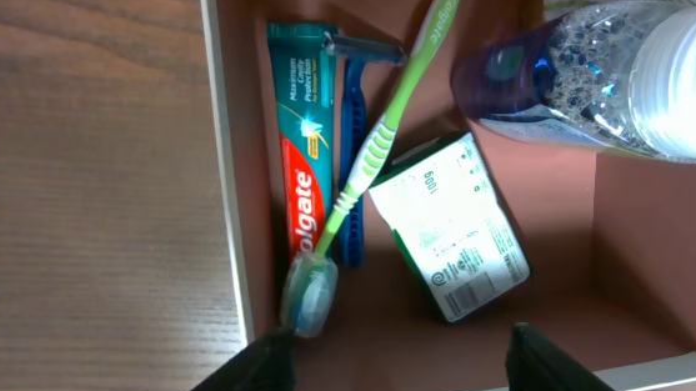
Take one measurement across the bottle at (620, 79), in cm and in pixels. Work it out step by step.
Real size ≈ 4.4 cm
Edges: (618, 3), (622, 149)
Apparent size = √((622 − 618)² + (149 − 3)²) = 146 px
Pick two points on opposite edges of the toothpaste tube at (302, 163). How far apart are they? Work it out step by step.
Real size ≈ 10.8 cm
Edges: (302, 24), (302, 250)
Apparent size = 250 − 24 = 226 px
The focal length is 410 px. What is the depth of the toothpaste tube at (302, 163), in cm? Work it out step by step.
Distance = focal length × real size ÷ apparent size = 410 × 10.8 ÷ 226 = 19.6 cm
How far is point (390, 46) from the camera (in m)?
0.200
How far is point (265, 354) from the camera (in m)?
0.083
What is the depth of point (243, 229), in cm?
12.7
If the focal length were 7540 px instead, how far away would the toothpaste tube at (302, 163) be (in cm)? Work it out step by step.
Distance = focal length × real size ÷ apparent size = 7540 × 10.8 ÷ 226 = 360.3 cm
